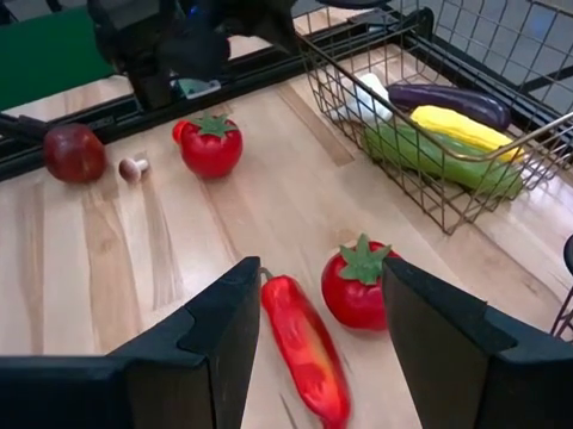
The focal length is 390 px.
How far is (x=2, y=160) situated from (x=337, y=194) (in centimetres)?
43.7

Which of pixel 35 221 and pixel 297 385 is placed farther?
pixel 35 221

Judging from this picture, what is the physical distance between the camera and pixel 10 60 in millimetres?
1166

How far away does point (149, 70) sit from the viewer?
487 millimetres

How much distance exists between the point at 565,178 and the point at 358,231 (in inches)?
8.58

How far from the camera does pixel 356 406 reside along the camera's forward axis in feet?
0.91

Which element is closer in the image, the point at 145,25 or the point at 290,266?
the point at 290,266

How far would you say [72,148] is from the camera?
444 mm

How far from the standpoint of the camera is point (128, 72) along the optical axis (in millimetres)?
483

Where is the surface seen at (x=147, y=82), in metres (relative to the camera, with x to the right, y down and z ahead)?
(-0.178, -0.170, 0.499)

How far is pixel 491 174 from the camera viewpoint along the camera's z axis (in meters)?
0.36

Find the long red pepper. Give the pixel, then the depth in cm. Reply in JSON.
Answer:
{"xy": [307, 349], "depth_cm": 27.6}

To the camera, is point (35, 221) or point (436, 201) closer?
point (436, 201)

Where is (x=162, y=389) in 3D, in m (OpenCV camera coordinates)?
(-0.014, 0.019, 0.043)

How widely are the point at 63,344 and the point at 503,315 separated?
37.1cm

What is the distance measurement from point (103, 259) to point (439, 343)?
0.39m

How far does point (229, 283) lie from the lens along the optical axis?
0.09 meters

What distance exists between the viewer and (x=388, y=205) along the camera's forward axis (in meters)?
0.39
